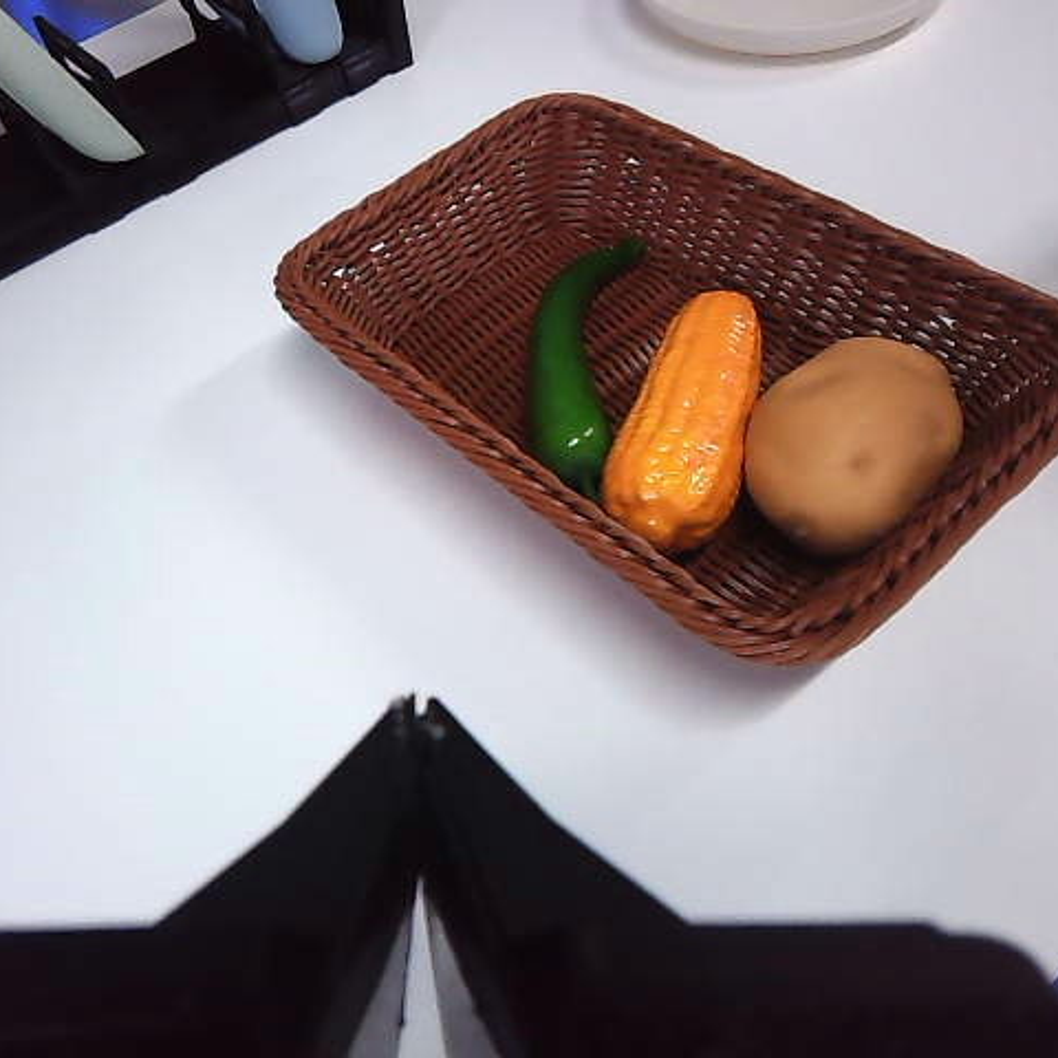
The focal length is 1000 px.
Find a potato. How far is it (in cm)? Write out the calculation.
Location: (854, 435)
Edges: (770, 519), (932, 357)
Size in pixels = sqrt((932 - 770)^2 + (519 - 357)^2) = 229 px
Real size: about 8.1 cm
Depth = focal length * real size / size in pixels = 1000 * 8.1 / 229 = 35.4 cm
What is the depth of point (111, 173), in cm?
59.2
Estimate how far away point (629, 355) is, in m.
0.457
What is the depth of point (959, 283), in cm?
38.7
